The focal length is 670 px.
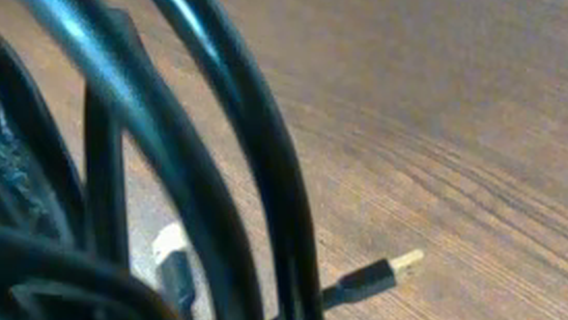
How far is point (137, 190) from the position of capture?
0.564 metres

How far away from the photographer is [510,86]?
0.488 m

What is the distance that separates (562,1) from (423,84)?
0.349 feet

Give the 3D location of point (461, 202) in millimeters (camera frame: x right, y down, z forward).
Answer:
(114, 29, 461)

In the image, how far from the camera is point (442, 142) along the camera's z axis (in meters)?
0.486

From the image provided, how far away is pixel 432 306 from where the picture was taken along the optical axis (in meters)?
0.435

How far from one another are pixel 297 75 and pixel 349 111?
60mm

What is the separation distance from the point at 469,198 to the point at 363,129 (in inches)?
3.72

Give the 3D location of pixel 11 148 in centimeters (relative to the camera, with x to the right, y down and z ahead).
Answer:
(-4.7, -0.2, 11.2)

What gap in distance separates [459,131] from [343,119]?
0.086 meters

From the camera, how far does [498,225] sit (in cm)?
44.6

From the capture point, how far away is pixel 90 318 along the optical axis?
0.082 meters

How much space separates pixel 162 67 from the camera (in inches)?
24.45

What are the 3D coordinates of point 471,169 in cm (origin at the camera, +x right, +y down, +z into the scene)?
(12.3, 0.7, 47.0)

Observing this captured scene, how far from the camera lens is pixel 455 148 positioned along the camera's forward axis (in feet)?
1.580

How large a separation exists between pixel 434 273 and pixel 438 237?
0.024 metres

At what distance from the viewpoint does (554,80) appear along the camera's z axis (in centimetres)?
47.9

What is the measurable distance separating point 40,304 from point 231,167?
0.463 m
